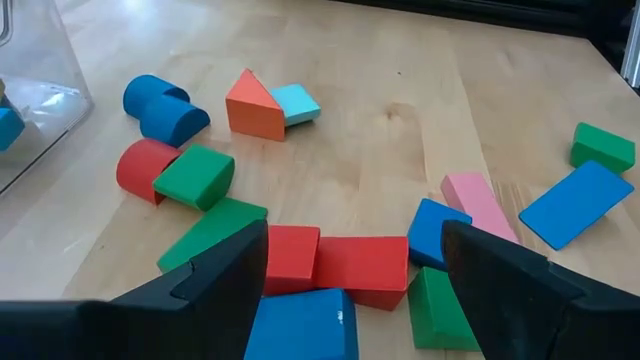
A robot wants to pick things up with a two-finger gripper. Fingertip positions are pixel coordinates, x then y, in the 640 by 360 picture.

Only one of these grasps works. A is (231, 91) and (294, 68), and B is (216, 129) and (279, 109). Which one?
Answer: B

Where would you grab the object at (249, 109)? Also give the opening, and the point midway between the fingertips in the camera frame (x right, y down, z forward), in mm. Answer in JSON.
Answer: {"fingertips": [[209, 133], [282, 101]], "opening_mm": 64, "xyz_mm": [-56, -50, 241]}

